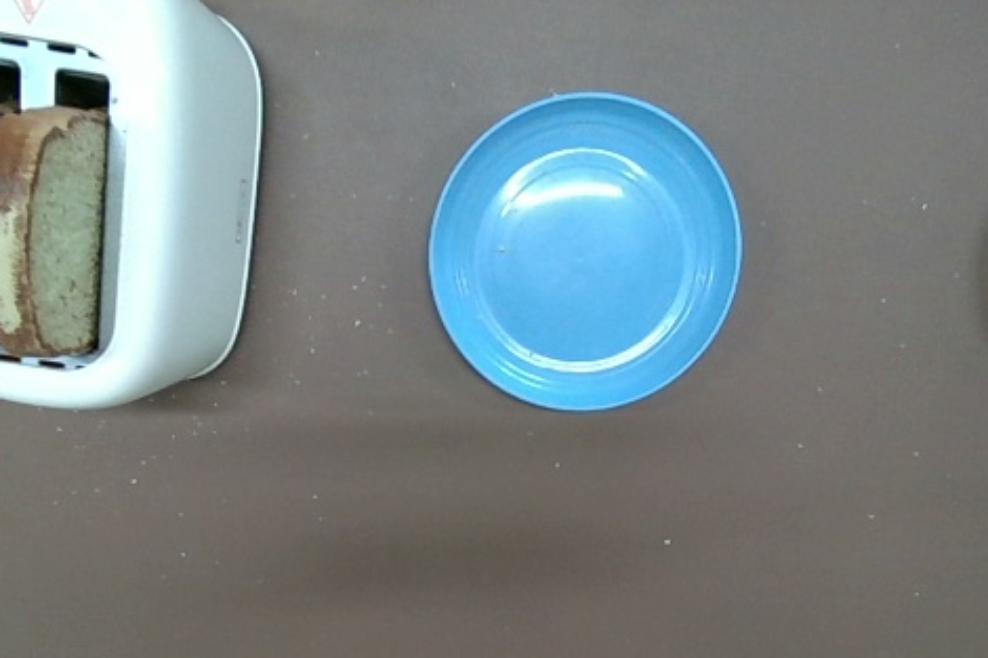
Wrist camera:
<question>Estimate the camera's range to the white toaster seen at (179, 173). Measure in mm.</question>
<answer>392 millimeters</answer>
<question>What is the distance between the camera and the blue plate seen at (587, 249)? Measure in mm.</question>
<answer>535 millimeters</answer>
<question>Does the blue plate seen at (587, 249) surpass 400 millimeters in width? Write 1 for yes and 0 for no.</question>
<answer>0</answer>
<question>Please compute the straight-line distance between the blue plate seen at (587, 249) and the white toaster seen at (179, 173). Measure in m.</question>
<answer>0.263 meters</answer>
